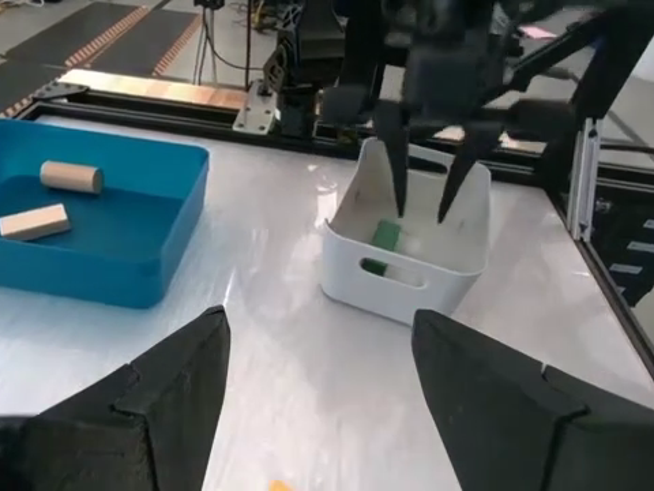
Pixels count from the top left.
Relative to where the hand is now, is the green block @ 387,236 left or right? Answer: Right
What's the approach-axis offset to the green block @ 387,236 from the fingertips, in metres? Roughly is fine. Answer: About 0.36 m
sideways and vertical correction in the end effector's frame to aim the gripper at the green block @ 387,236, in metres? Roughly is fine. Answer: Right by 0.10 m, then down by 0.10 m
